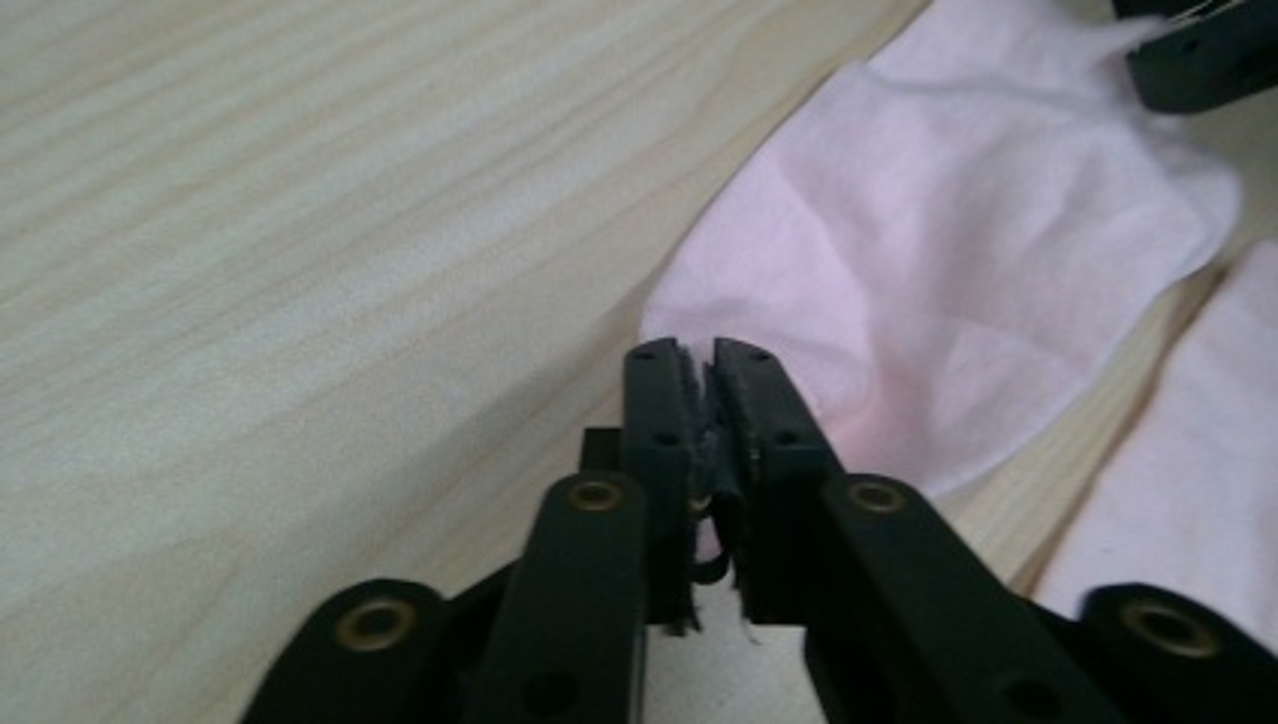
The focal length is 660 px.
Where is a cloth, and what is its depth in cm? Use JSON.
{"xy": [947, 233], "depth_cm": 13.5}
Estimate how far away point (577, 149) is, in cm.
13.3
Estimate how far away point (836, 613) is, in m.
0.069
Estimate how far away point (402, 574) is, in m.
0.106
